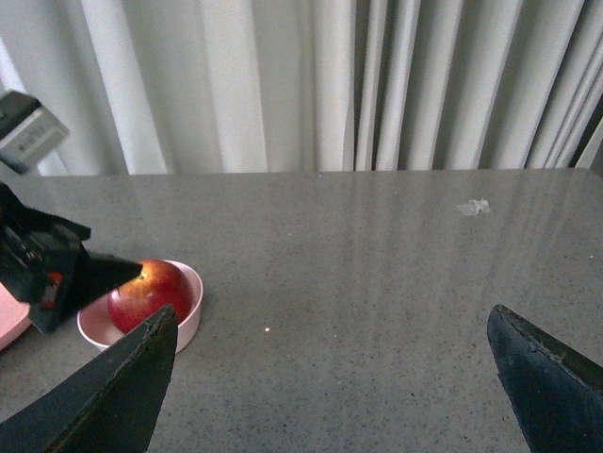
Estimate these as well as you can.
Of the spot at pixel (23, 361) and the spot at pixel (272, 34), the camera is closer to the spot at pixel (23, 361).
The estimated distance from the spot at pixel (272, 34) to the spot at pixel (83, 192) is 16.8 inches.
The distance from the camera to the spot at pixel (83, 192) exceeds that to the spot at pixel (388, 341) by 11.1 inches.
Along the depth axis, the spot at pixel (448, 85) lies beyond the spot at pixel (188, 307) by 10.3 inches.
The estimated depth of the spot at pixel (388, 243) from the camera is 20.6 inches.
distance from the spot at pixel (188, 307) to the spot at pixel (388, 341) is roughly 8.0 inches
